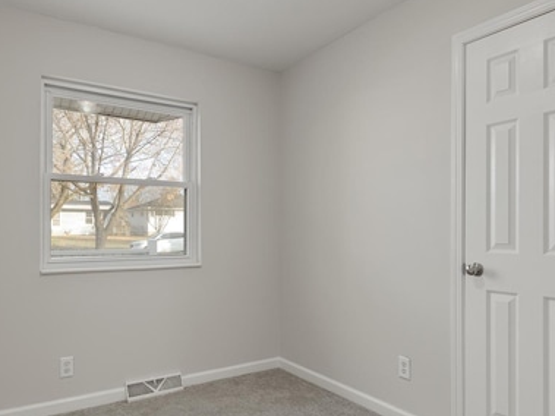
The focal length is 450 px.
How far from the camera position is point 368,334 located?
116 inches

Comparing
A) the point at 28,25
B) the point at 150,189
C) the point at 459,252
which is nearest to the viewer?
the point at 459,252

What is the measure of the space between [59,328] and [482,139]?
2.72 meters

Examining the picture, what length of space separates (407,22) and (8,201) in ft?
8.63

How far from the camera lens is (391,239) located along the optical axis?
9.22 ft

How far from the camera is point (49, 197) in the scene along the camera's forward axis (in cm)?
286

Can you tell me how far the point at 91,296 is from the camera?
292 centimetres

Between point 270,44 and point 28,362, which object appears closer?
point 28,362

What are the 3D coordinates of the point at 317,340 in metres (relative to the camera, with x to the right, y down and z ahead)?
(0.30, 1.03, 3.38)

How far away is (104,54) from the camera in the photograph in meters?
3.08

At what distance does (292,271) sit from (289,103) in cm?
140

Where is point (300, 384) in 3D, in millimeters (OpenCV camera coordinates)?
(178, 1358, 3340)

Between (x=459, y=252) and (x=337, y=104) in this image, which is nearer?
(x=459, y=252)

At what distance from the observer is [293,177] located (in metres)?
3.71

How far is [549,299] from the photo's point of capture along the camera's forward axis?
2026 mm

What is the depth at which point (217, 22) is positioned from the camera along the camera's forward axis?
120 inches

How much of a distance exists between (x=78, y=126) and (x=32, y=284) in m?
1.10

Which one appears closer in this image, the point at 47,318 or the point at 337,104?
the point at 47,318

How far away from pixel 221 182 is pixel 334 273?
1.13m

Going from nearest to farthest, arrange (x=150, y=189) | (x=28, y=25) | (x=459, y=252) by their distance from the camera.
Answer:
(x=459, y=252) → (x=28, y=25) → (x=150, y=189)

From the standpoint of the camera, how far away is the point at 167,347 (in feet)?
10.5

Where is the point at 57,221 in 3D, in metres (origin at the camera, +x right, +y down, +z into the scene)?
(-1.47, 0.10, 2.95)

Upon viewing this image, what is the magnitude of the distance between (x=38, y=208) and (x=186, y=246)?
42.9 inches
